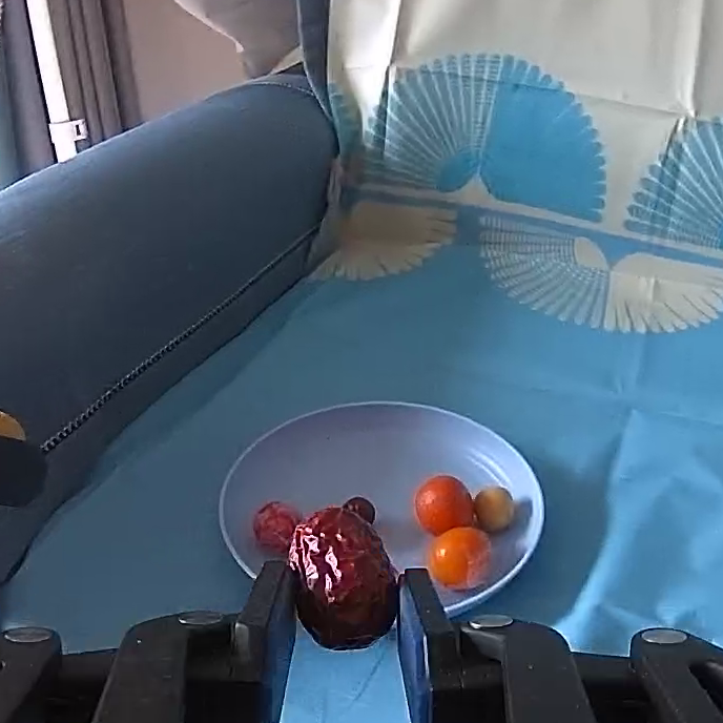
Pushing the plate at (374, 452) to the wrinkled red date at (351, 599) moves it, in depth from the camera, closer
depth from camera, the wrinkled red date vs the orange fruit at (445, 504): closer
